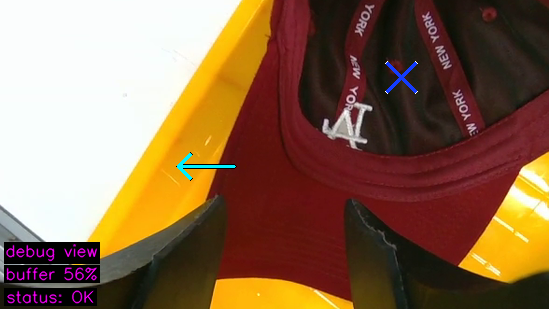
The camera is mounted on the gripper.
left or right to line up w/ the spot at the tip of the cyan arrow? left
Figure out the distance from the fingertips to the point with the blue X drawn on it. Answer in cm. 12.2 centimetres
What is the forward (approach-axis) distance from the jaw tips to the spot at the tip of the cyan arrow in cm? 5.6 centimetres
